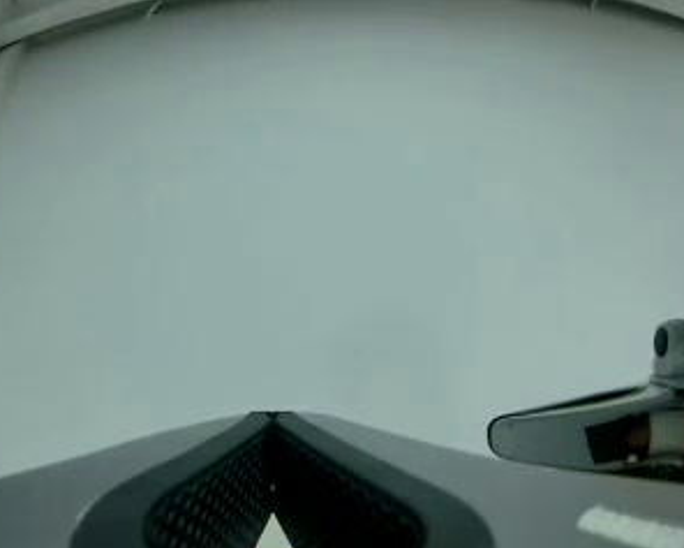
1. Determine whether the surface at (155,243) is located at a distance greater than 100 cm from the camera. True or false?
false
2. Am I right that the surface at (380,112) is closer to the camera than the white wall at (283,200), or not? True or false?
false
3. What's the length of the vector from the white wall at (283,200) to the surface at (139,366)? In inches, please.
I get 20.7 in.
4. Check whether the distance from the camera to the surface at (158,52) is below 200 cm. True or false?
true
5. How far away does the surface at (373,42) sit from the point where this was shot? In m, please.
Estimated at 1.118 m.
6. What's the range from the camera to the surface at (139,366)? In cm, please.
I'd say 66.5 cm.
